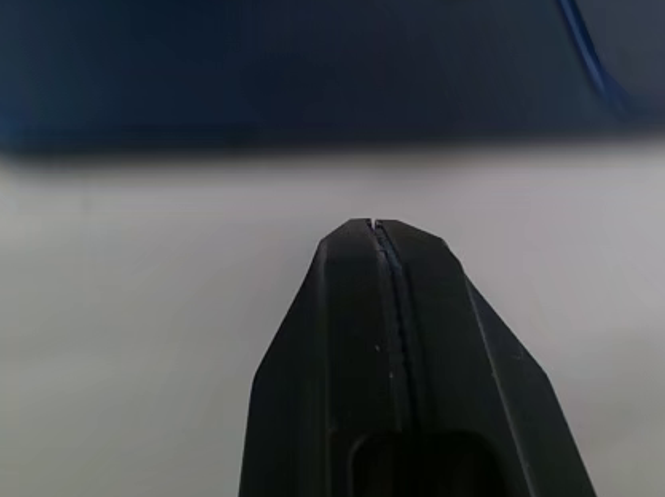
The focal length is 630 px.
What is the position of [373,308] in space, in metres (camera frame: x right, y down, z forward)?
(0.004, 0.006, 0.069)

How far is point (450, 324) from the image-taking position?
67 mm

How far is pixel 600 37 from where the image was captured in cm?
15.9

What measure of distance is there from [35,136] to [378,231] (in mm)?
61

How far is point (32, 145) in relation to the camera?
10.3 centimetres

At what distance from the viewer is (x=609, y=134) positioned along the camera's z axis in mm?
158

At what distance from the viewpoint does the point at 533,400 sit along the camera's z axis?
2.51 inches

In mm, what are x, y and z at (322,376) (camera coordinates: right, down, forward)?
(-1, 12, 62)

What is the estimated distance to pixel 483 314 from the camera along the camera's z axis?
7.1cm

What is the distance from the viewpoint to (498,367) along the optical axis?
0.07 meters

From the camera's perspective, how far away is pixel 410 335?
6.6 cm

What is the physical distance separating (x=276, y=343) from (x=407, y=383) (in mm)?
15

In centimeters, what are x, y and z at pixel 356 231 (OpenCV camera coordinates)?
(0.3, -0.2, 8.2)

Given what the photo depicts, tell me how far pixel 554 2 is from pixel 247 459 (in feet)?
0.47

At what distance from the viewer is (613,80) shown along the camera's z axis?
0.16 m
